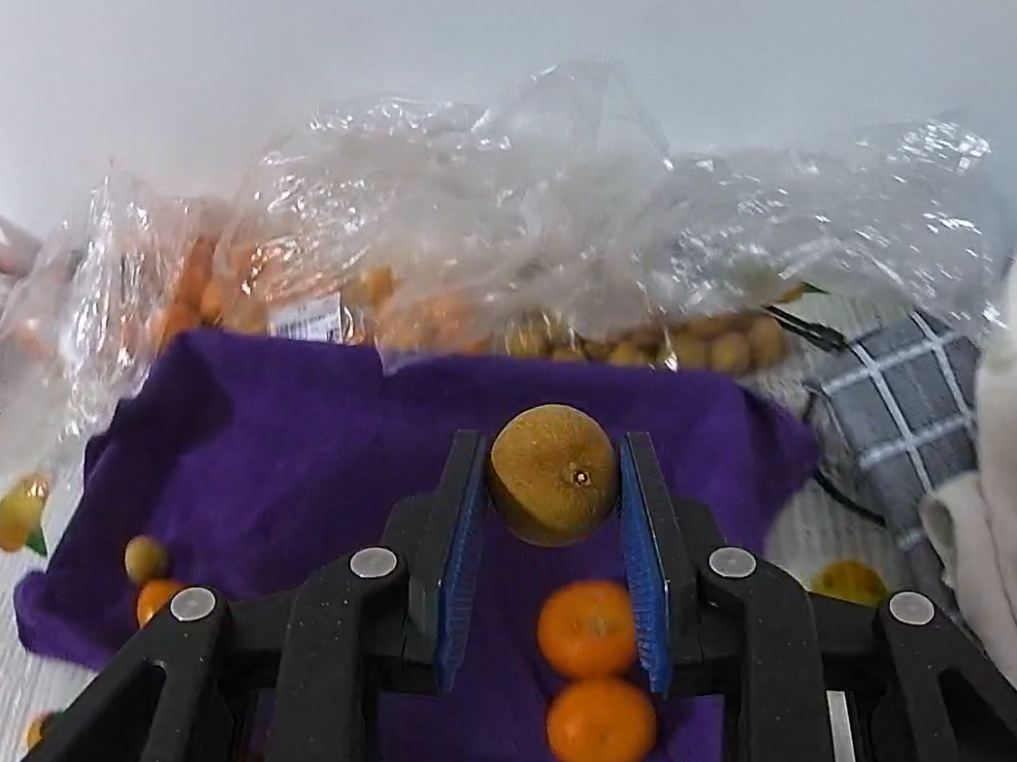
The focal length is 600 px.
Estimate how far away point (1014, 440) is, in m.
0.209
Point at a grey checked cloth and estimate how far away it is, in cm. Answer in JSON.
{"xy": [893, 405], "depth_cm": 24.8}
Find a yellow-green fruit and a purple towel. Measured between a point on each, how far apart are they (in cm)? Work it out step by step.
Yellow-green fruit: at (553, 458), depth ≈ 10.8 cm
Purple towel: at (268, 458), depth ≈ 29.6 cm
Difference across the image ≈ 16.7 cm
Depth difference = 29.6 − 10.8 = 18.8 cm
Straight-line distance = √(difference across the image² + depth difference²) = √(16.7² + 18.8²) = 25.1 cm
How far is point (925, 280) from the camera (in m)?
0.210
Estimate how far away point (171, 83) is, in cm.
34.8
